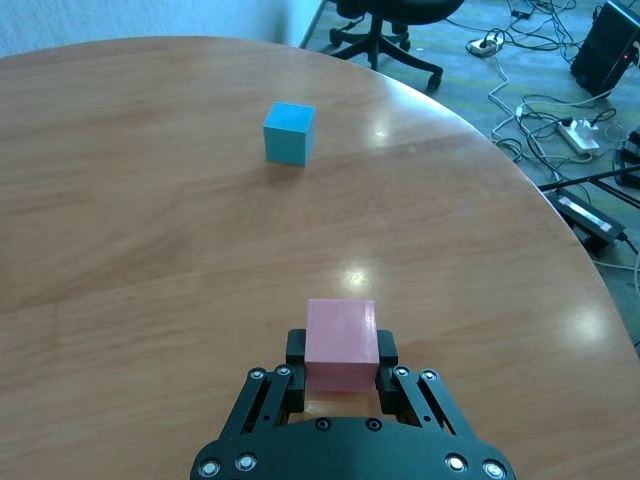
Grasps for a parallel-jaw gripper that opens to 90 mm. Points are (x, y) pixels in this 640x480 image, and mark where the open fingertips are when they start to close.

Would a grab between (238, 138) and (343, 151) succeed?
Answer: Yes

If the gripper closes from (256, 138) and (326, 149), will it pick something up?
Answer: Yes

